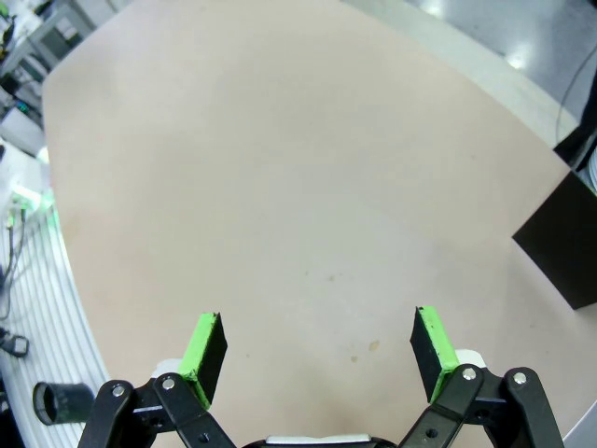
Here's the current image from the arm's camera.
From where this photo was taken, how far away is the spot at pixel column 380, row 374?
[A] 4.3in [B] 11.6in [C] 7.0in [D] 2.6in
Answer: B
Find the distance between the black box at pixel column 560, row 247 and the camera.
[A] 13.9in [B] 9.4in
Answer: B
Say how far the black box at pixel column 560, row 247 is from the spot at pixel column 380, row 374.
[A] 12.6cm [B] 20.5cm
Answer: B
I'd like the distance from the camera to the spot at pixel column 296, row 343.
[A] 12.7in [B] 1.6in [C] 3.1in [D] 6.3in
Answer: A
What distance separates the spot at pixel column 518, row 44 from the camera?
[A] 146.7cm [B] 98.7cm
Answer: A
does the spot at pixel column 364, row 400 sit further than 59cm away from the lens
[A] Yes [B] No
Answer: B
